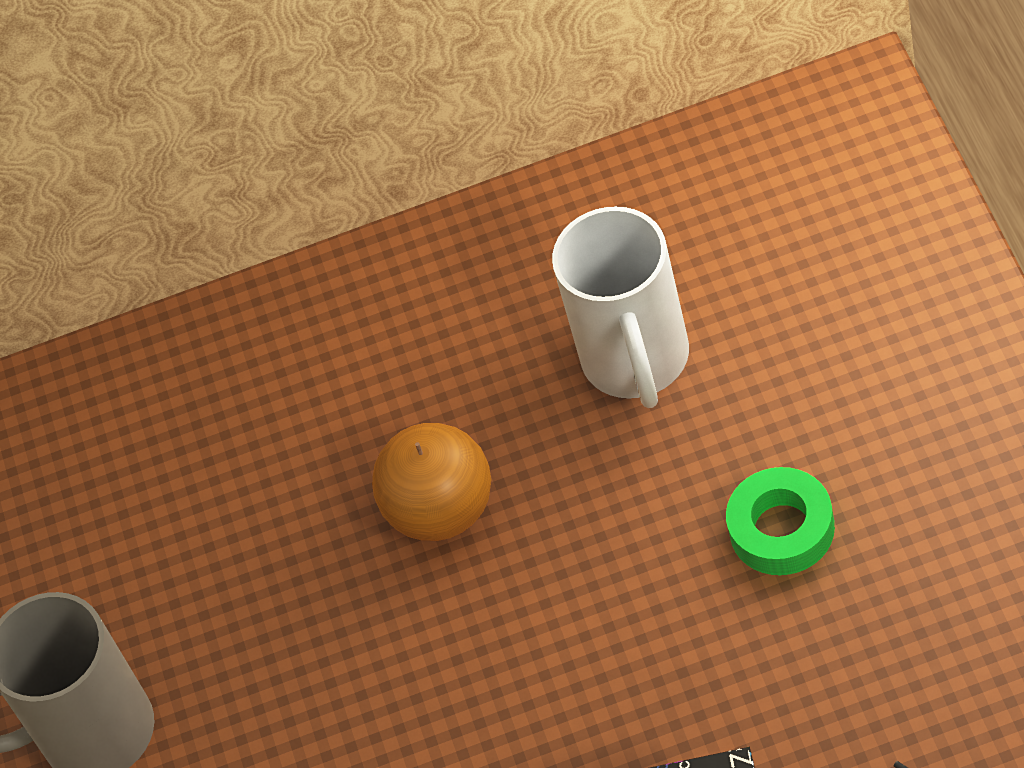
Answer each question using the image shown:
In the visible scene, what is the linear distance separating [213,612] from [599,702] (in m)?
0.242

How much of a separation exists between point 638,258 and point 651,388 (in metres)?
0.095

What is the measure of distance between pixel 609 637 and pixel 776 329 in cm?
22.6

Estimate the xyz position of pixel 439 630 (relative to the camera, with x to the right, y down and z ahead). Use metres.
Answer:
(-0.042, 0.142, 1.759)

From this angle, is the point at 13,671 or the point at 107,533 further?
the point at 107,533

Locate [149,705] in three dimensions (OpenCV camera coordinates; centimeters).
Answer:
(-20.9, 18.5, 175.6)

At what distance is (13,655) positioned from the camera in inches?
67.50

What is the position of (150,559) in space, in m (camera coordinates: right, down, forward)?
(-0.216, 0.105, 1.821)

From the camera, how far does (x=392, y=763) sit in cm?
171.8

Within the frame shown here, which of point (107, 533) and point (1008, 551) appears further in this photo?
point (107, 533)

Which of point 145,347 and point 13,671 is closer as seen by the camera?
point 13,671

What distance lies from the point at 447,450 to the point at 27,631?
25.9cm

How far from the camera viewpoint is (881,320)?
1822 mm

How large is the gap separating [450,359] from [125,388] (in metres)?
0.206

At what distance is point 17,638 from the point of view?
171.2 cm

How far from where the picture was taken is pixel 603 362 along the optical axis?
70.70 inches

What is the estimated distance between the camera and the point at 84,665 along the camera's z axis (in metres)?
1.764

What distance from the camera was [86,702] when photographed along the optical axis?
5.504 feet

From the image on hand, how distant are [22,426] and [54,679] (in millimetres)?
198

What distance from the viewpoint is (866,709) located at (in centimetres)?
168.4

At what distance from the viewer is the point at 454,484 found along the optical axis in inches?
68.74
